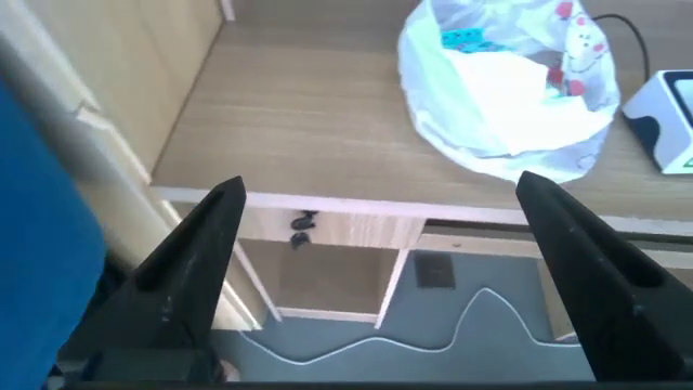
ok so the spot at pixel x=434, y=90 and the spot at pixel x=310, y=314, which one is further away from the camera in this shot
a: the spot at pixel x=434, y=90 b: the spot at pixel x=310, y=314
b
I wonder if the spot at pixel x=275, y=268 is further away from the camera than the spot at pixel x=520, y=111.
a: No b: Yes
b
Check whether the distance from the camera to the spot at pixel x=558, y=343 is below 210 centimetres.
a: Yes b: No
a
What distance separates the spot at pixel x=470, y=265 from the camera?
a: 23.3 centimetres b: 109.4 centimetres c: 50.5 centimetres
b
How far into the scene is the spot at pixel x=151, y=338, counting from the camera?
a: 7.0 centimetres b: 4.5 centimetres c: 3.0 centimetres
a
